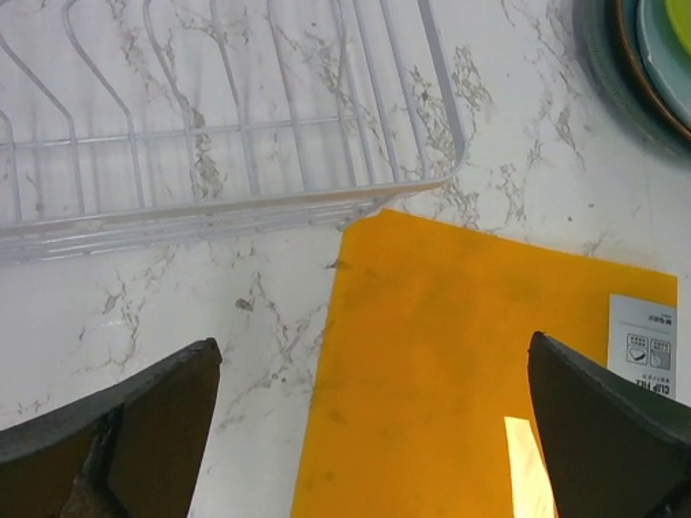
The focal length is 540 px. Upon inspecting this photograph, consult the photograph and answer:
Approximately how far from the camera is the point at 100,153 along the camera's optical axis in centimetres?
32.3

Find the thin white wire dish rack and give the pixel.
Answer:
(180, 119)

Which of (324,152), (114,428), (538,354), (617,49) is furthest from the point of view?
(617,49)

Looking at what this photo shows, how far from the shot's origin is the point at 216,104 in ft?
1.133

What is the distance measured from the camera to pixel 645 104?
380mm

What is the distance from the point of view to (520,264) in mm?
357

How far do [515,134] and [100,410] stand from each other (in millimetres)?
355

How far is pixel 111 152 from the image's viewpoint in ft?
1.066

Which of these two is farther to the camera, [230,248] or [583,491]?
[230,248]

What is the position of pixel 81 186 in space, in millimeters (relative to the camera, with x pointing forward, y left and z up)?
(316, 151, 41)

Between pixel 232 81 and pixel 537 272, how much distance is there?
236 mm

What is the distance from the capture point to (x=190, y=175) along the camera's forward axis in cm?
33.1

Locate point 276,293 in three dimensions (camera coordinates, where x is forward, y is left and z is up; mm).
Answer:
(323, 41, -21)

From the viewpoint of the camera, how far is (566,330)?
1.145ft

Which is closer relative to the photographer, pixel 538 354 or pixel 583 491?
pixel 583 491

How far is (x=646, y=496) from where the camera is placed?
0.258ft

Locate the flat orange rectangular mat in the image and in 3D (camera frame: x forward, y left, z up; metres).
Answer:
(439, 433), at (0.319, -0.057, -0.107)

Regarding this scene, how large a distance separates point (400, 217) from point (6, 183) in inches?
9.03

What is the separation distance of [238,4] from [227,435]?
0.903ft
